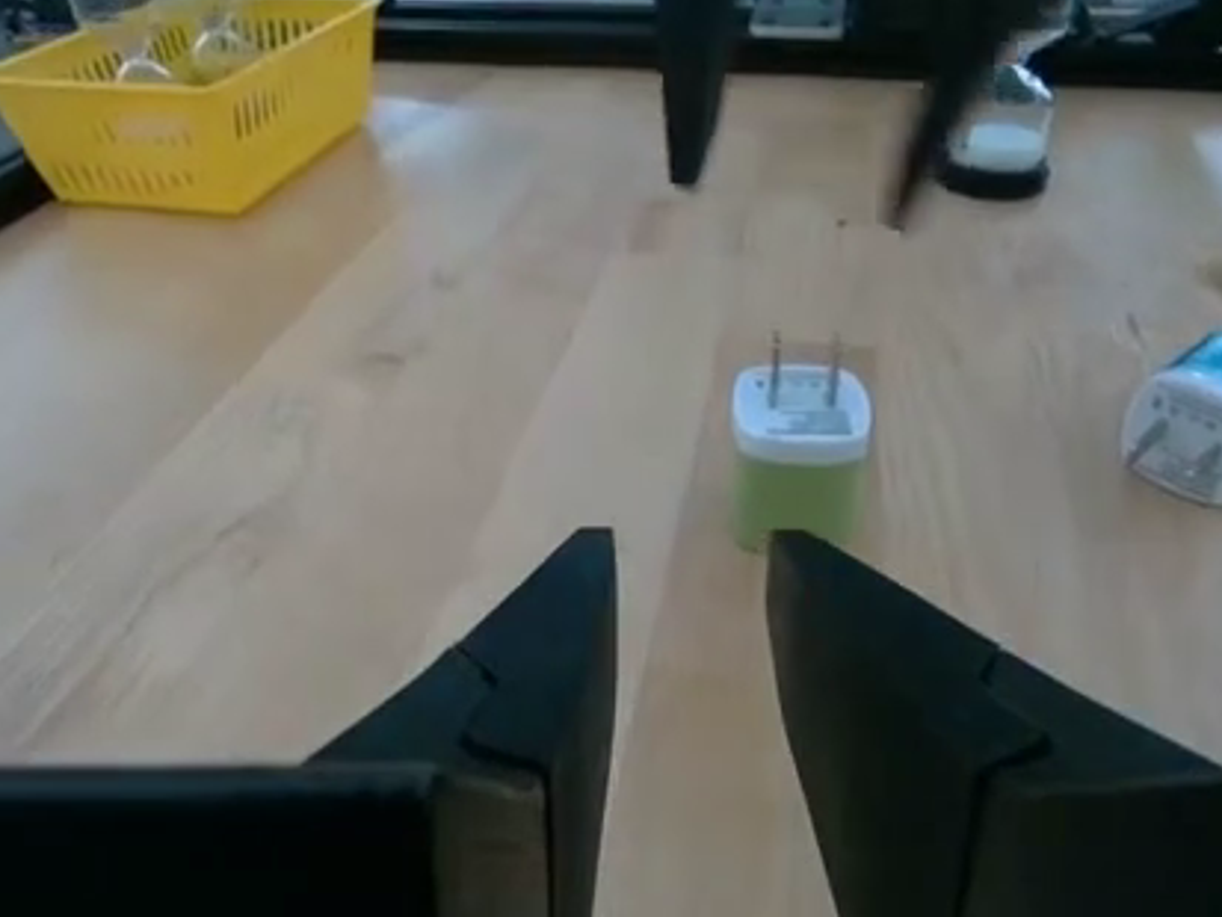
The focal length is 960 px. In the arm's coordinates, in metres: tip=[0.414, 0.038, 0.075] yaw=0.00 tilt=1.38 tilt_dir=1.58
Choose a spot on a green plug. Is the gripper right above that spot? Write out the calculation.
Green plug: at (803, 442)
Where the gripper would land: below the picture
Gap right in the picture: about 0.031 m
Gap up in the picture: about 0.086 m
Picture right, in the arm's axes = (cos(yaw), sin(yaw)) = (cos(0.00), sin(0.00)) = (1.000, 0.000)
Picture up, in the arm's axes = (-sin(yaw), cos(yaw)) = (0.000, 1.000)
Move = gap right * picture right + gap up * picture up = 0.031 * (1.000, 0.000) + 0.086 * (0.000, 1.000) = (0.031, 0.086) m
New position = tip + move = (0.414, 0.038) + (0.031, 0.086) = (0.445, 0.124) m
Distance to move = sqrt(0.031^2 + 0.086^2) = 0.091 m
Lined up (within 0.02 m)? 0.091 >= 0.02, so no
